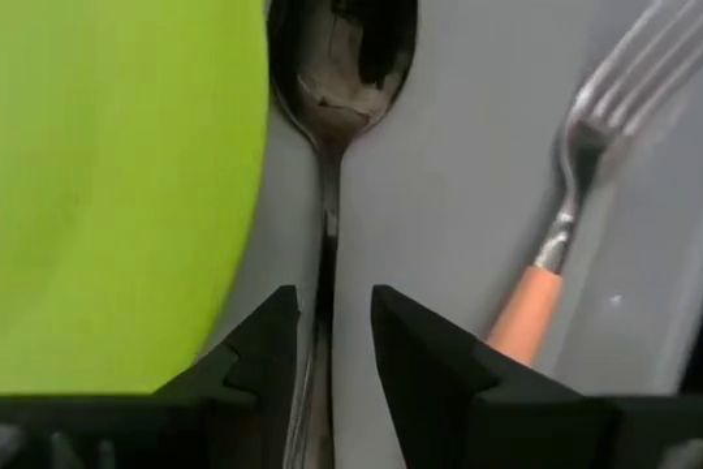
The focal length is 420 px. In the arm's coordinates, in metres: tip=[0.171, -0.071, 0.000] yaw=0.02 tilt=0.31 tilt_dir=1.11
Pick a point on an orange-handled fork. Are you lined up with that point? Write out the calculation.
Orange-handled fork: pixel (563, 223)
Where the gripper would land: (330, 292)
Offset right in the image ≈ 0.073 m
Offset up in the image ≈ 0.020 m
Image right, in the arm's axes = (cos(yaw), sin(yaw)) = (cos(0.02), sin(0.02)) = (1.000, 0.020)
Image up, in the arm's axes = (-sin(yaw), cos(yaw)) = (-0.020, 1.000)
Move = offset right × image right + offset up × image up = 0.073 × (1.000, 0.020) + 0.020 × (-0.020, 1.000) = (0.073, 0.021) m
New position = tip + move = (0.171, -0.071) + (0.073, 0.021) = (0.244, -0.050) m
Distance to move = √(0.073² + 0.021²) = 0.076 m
Lined up (within 0.02 m)? 0.076 ≥ 0.02, so no
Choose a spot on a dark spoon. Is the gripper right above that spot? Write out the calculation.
Dark spoon: pixel (339, 65)
Where the gripper would land: (330, 292)
Offset right in the image ≈ 0.003 m
Offset up in the image ≈ 0.065 m
Image right, in the arm's axes = (cos(yaw), sin(yaw)) = (cos(0.02), sin(0.02)) = (1.000, 0.020)
Image up, in the arm's axes = (-sin(yaw), cos(yaw)) = (-0.020, 1.000)
Move = offset right × image right + offset up × image up = 0.003 × (1.000, 0.020) + 0.065 × (-0.020, 1.000) = (0.002, 0.065) m
New position = tip + move = (0.171, -0.071) + (0.002, 0.065) = (0.173, -0.006) m
Distance to move = √(0.002² + 0.065²) = 0.065 m
Lined up (within 0.02 m)? 0.065 ≥ 0.02, so no
